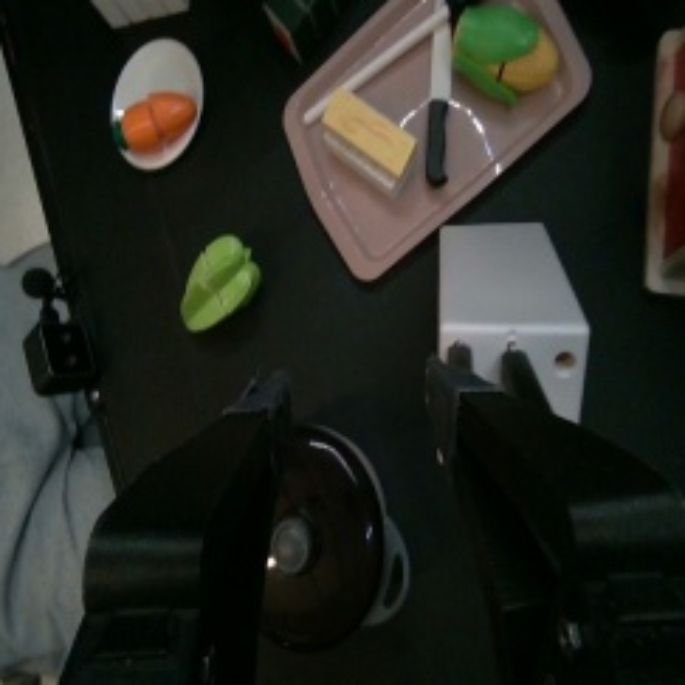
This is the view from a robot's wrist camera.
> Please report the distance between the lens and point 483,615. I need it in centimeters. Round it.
35 cm
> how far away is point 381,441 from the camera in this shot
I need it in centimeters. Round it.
38 cm
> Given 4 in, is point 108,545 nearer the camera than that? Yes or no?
yes
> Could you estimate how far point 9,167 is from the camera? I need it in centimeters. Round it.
58 cm
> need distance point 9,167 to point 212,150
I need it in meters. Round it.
0.34 m
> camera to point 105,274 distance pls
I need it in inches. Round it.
18 in
